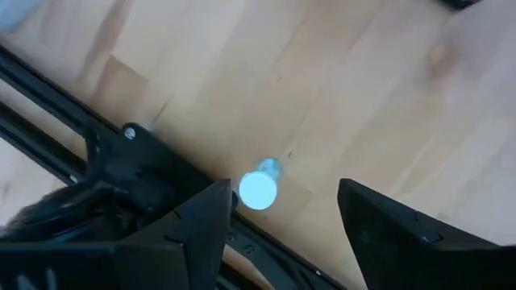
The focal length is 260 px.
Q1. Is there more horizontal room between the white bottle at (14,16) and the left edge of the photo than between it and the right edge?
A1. no

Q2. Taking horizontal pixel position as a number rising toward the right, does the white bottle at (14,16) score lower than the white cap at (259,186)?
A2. yes

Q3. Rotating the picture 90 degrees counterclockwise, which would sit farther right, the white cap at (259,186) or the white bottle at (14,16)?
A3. the white cap

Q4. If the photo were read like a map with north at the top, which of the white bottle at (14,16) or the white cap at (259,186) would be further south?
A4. the white cap

